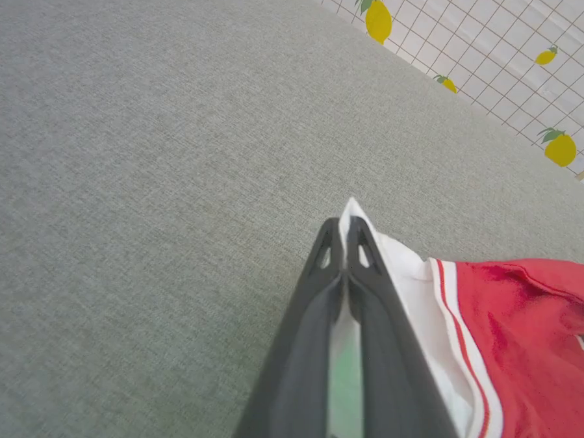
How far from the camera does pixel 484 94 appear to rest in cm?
74.8

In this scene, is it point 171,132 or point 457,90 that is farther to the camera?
point 457,90

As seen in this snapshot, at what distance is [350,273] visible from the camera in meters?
0.08

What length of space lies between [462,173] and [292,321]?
0.23 metres

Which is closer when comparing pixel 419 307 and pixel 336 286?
pixel 336 286

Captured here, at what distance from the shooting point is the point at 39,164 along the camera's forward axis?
164mm

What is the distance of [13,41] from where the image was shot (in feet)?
0.66

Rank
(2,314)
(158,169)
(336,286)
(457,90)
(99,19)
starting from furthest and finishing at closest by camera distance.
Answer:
(457,90)
(99,19)
(158,169)
(2,314)
(336,286)

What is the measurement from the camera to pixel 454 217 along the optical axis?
21.4 centimetres

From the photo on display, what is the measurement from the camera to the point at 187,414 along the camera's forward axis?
0.13m

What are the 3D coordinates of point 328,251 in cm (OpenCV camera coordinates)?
(1.0, 0.9, 9.1)

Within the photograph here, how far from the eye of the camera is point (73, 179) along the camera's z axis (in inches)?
6.44

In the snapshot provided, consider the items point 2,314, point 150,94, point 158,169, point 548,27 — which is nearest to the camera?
point 2,314

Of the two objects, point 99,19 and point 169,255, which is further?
point 99,19

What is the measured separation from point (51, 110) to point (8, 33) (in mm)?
78

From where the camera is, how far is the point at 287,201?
0.18 m

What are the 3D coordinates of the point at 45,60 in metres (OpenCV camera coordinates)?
(-0.146, -0.095, 0.198)

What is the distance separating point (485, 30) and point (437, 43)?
0.369 ft

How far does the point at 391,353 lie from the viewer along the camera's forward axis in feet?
0.20

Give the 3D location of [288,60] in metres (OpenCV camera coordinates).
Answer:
(-0.003, -0.133, 0.261)

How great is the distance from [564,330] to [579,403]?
0.150 feet

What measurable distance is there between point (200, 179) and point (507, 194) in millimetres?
245

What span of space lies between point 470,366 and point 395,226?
8.7 centimetres
